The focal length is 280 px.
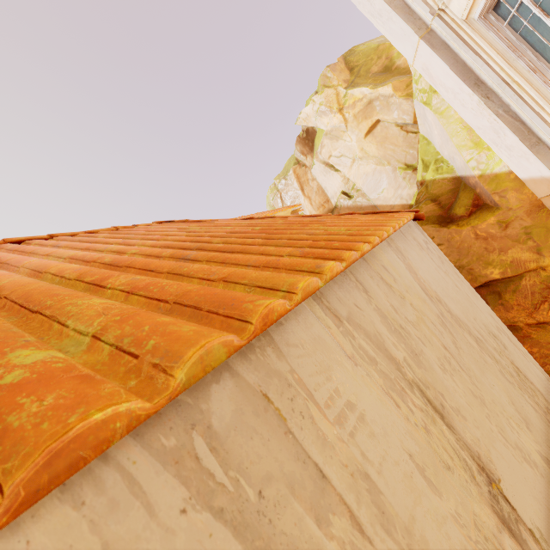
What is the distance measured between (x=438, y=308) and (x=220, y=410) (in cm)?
205

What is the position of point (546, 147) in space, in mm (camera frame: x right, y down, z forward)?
(4756, -2239, 4824)

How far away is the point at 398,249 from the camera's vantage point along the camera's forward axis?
237 centimetres

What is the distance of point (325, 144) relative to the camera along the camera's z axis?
55.7 feet

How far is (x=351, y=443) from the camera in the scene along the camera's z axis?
2.72 ft

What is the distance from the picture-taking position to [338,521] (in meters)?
0.67

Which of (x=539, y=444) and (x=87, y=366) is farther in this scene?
(x=539, y=444)

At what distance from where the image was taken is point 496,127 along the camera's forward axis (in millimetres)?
5207

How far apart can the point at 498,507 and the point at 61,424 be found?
5.23 feet

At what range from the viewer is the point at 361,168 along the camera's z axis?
51.7ft

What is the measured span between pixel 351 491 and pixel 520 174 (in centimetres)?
720

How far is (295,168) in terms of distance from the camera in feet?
68.8

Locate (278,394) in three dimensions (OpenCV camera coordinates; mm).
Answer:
(11, 332, 767)

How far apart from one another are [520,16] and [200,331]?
6.69 m

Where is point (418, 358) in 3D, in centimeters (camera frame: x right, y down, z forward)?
(74, 43, 142)

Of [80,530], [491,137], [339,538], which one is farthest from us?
[491,137]

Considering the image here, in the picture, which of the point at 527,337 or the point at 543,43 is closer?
the point at 543,43

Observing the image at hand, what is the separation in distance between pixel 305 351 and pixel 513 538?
1124mm

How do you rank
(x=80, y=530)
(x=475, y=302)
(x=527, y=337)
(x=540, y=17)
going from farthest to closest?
1. (x=527, y=337)
2. (x=540, y=17)
3. (x=475, y=302)
4. (x=80, y=530)

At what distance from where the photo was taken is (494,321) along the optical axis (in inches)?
125

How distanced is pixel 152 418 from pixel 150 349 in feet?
0.50

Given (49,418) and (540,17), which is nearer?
(49,418)

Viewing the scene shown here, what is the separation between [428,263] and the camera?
2.77 metres
